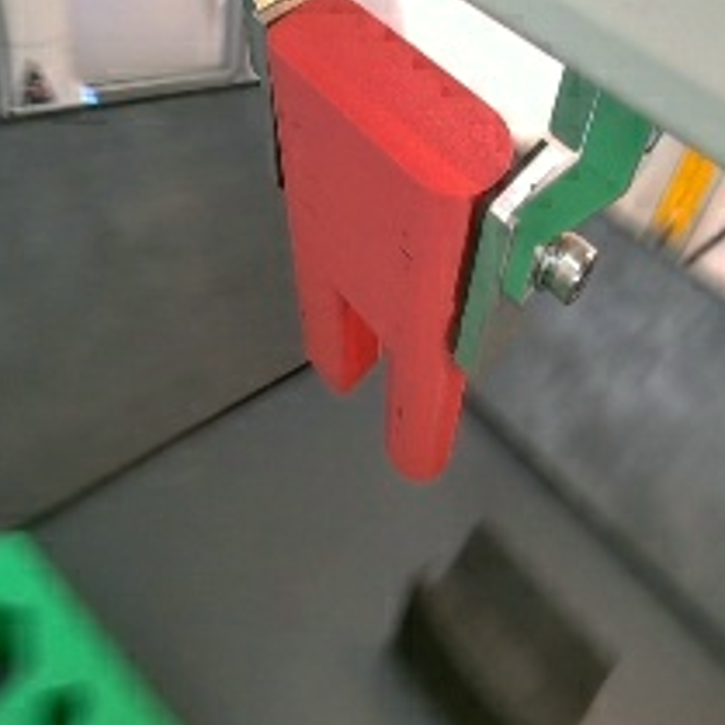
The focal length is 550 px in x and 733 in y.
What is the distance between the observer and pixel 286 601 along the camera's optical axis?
0.395 meters

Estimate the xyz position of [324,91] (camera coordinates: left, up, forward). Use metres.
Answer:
(0.009, 0.046, 0.122)

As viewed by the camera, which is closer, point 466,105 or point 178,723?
point 466,105

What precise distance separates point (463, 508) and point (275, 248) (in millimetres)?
252

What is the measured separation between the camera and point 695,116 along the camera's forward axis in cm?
6.2

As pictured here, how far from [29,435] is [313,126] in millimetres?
345

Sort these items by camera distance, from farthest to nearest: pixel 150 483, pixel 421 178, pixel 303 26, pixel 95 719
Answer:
pixel 150 483
pixel 95 719
pixel 303 26
pixel 421 178

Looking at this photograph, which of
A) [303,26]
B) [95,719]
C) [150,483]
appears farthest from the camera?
[150,483]

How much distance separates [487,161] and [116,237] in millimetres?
385

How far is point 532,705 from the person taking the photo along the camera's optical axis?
0.385m

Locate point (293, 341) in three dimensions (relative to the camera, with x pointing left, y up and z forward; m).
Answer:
(0.068, 0.015, 0.533)

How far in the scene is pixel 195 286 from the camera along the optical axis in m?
0.466

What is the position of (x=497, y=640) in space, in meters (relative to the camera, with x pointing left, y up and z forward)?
(-0.101, -0.156, 0.410)

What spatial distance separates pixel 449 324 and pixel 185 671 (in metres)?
0.300

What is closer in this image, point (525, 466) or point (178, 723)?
point (178, 723)

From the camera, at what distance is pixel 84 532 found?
38.8 centimetres

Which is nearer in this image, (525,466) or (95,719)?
(95,719)

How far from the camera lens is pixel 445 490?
49.6cm

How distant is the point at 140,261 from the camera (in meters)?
0.435

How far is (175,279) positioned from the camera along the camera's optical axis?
45.3 centimetres

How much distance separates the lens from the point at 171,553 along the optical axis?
0.395m

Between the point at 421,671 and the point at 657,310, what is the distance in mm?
351

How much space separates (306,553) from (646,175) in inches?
19.03
